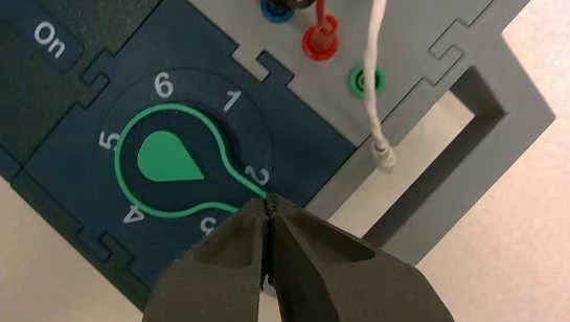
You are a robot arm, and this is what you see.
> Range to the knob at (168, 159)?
15.9 cm or so.
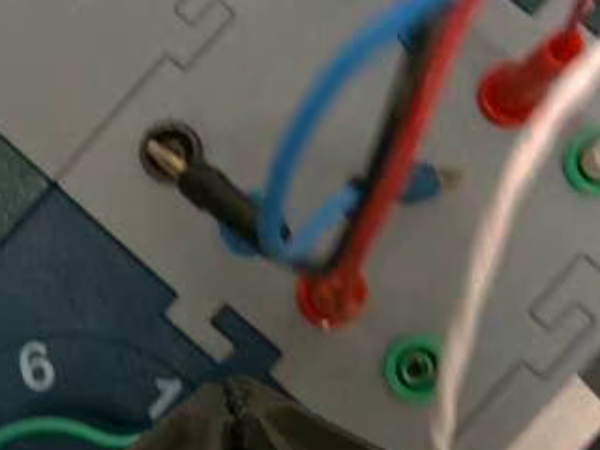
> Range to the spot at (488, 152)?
17.5 cm or so.
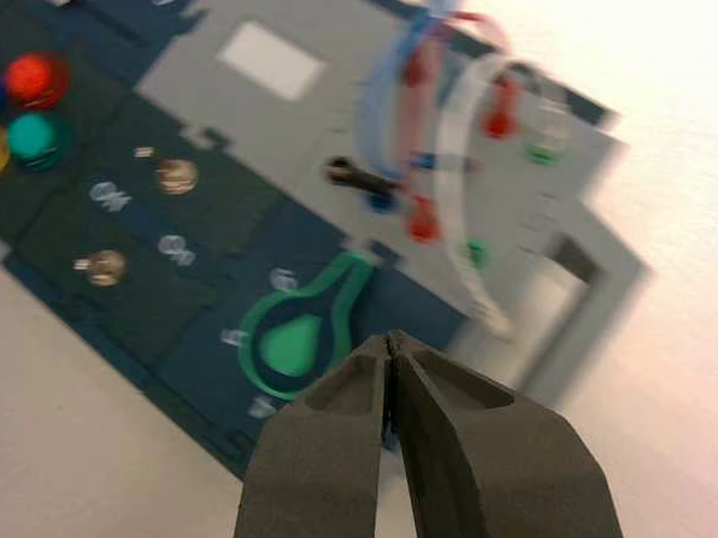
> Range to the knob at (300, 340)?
20.1 cm or so.
